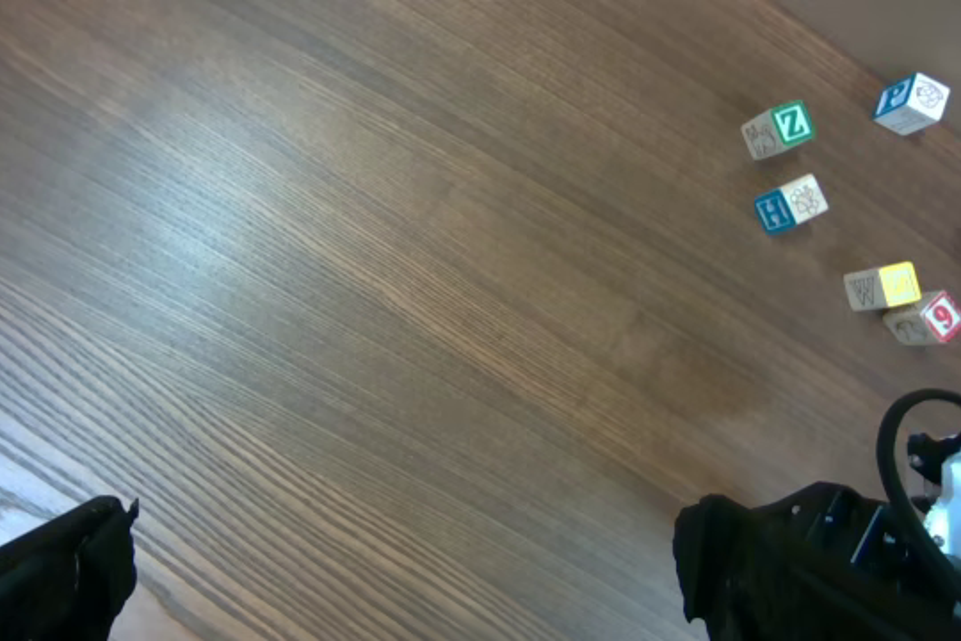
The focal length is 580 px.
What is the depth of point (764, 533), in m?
0.078
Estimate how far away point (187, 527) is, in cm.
37.0
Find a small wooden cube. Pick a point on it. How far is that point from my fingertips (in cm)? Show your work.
Where the fingertips would meet: at (408, 527), depth ≈ 9.5 cm
Small wooden cube: at (924, 323), depth ≈ 42.7 cm
Ahead = object depth − fingertip depth = 42.7 − 9.5 = 33.2 cm
Right of the fingertips ≈ 38.2 cm
Down from the fingertips ≈ -3.3 cm
Distance = √(ahead² + right² + down²) = √(33.2² + 38.2² + (-3.3)²) = 50.7 cm
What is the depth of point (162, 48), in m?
0.399
